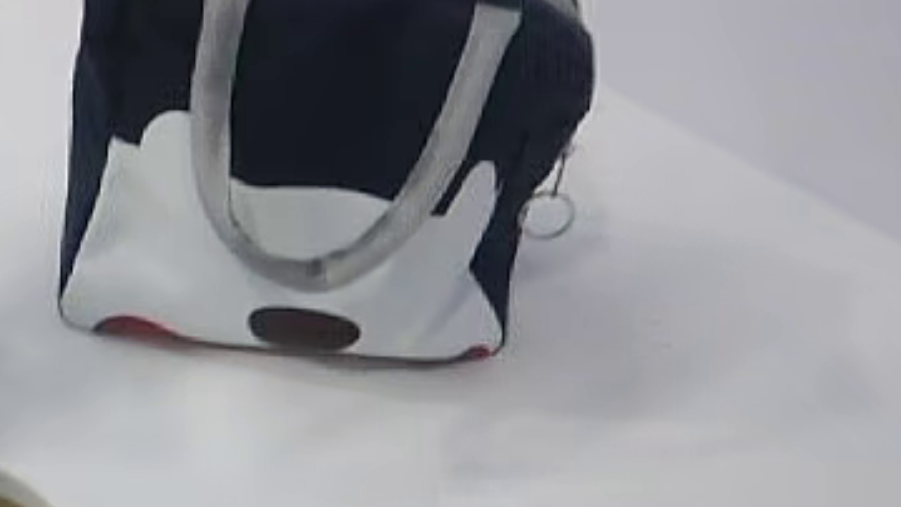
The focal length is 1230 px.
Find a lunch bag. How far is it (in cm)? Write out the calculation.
Location: (317, 91)
Edge pixels: (74, 76), (581, 123)
Size in the image = √((581 − 74)² + (123 − 76)²) = 509 px
Real size ≈ 23.3 cm
Distance from the camera = focal length × real size / size in the image = 1230 × 23.3 / 509 = 56.3 cm
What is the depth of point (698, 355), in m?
0.673
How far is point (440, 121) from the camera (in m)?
0.504
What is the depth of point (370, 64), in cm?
51.1
